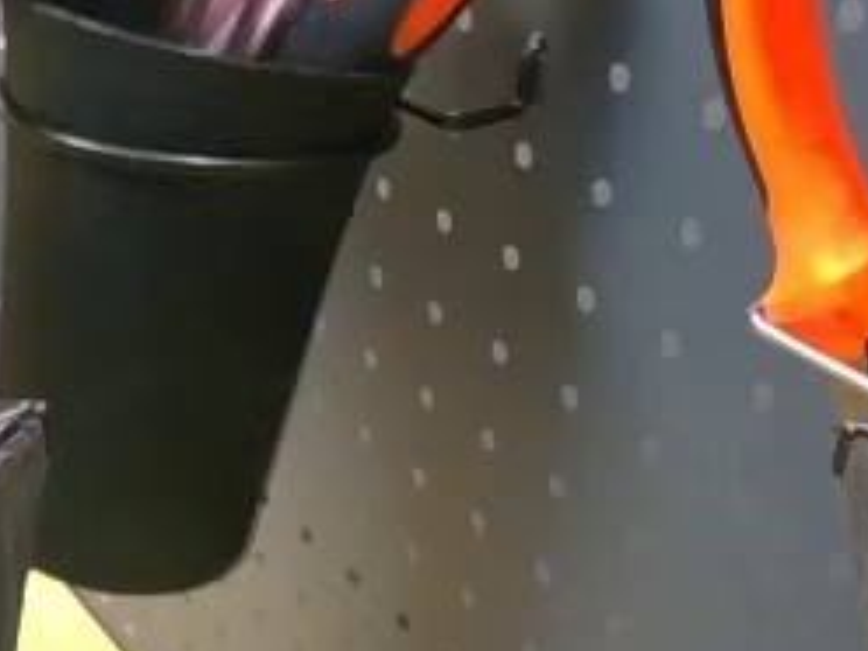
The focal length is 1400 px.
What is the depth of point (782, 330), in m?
0.21
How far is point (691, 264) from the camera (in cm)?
27.4
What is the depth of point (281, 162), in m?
0.26
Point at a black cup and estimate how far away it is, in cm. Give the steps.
Pixel: (180, 183)
Endpoints: (5, 280), (324, 290)
Apparent span = √((324 - 5)² + (290 - 280)²) = 319 px
Actual span ≈ 6.3 cm
Distance = focal length × actual span / apparent span = 1400 × 6.3 / 319 = 27.6 cm
